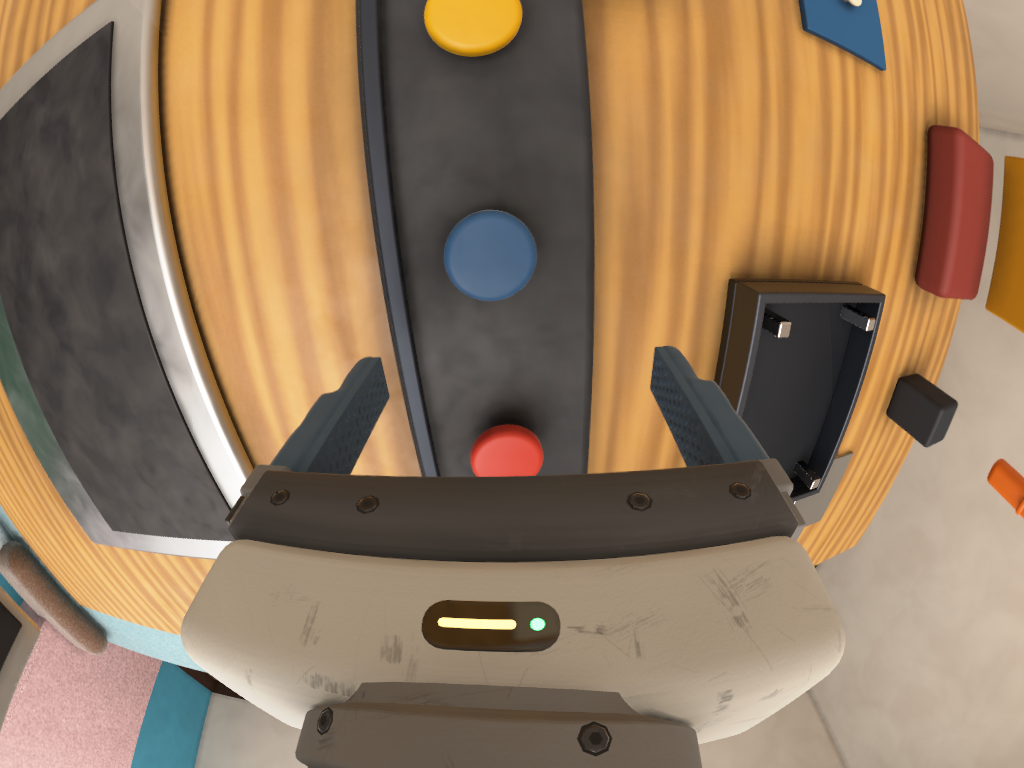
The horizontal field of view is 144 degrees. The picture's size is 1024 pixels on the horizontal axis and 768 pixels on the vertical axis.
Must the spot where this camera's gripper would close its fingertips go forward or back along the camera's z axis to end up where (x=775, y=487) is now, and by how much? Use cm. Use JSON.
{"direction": "back", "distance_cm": 9.7}

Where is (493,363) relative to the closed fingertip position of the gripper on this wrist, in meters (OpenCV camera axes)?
(-0.013, -0.007, 0.072)

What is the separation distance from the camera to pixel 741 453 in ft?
0.310

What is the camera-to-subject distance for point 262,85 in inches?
6.45

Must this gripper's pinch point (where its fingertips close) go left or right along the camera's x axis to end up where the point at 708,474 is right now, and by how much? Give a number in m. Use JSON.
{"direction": "right", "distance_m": 0.037}

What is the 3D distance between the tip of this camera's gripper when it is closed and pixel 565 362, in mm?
83

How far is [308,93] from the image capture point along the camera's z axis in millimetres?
173

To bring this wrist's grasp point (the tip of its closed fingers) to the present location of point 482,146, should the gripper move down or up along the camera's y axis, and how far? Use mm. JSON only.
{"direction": "up", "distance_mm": 113}

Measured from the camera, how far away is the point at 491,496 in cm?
7.3

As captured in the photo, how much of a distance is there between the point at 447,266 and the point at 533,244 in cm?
4.1

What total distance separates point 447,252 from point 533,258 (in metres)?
0.040

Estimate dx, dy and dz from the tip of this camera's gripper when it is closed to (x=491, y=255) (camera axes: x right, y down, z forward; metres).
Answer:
(-0.011, -0.054, 0.017)

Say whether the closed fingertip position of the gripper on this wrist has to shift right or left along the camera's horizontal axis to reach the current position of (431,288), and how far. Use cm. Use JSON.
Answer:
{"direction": "left", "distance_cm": 4.5}

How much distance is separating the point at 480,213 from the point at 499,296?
0.133ft

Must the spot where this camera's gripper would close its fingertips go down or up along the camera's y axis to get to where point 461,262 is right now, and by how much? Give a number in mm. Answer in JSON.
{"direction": "up", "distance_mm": 51}

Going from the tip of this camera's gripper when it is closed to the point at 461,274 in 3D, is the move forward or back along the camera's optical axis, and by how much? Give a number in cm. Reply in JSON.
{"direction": "forward", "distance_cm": 2.0}

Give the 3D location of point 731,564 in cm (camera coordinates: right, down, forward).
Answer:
(3.5, 2.8, 5.3)

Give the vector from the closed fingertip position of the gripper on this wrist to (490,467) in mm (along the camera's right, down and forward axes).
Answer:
(-15, 54, 75)

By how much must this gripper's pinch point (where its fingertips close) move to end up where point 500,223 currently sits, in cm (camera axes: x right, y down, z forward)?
(-0.7, -6.8, 1.1)

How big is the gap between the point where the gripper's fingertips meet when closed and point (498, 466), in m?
0.093
